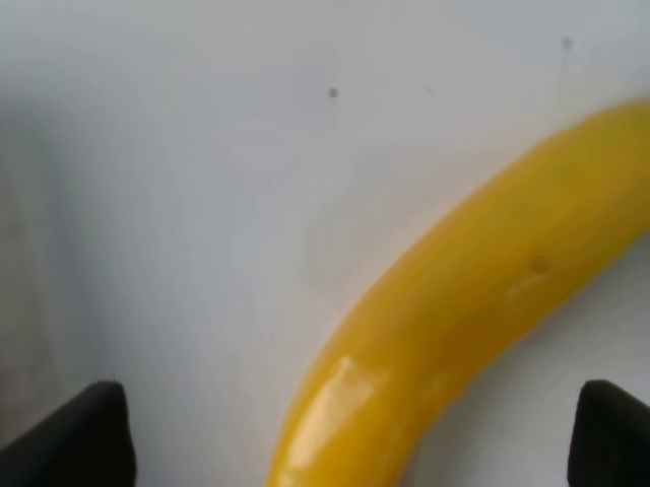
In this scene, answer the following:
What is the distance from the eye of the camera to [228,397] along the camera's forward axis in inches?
8.80

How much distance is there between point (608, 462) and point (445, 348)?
8.0 centimetres

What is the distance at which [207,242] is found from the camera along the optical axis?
22.3 centimetres

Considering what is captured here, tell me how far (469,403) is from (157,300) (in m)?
0.12

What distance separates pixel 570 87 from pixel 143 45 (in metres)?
0.14

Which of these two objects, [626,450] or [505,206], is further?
[505,206]

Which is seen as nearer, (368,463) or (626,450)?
(626,450)

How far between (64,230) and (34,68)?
0.06m

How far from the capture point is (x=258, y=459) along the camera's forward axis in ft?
0.74

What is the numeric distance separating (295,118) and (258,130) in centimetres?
1.3

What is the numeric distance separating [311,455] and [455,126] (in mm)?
114

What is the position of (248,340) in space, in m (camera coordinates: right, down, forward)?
(-0.028, 0.035, 0.223)

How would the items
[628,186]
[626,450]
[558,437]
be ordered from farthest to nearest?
1. [558,437]
2. [628,186]
3. [626,450]

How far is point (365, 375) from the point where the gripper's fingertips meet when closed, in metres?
0.07

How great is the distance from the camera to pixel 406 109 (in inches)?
8.09

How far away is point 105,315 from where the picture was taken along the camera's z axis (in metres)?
0.23

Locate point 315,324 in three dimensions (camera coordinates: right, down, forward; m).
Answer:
(-0.004, 0.028, 0.220)

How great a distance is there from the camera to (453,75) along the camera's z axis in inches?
7.92

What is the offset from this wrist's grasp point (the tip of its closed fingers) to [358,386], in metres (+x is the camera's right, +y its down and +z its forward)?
(0.007, 0.013, 0.067)

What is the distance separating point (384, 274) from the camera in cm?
20.3

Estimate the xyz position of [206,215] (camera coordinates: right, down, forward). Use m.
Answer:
(-0.043, -0.010, 0.221)

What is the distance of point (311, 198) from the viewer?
216 mm

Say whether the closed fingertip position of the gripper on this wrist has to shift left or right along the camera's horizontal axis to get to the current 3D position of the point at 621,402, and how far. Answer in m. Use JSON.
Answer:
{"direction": "right", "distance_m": 0.047}

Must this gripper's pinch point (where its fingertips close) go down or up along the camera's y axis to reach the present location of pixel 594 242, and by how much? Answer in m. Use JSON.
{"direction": "up", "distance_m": 0.030}

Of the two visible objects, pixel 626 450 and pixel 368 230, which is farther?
pixel 368 230

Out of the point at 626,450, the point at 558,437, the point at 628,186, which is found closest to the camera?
the point at 626,450

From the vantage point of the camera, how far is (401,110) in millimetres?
206
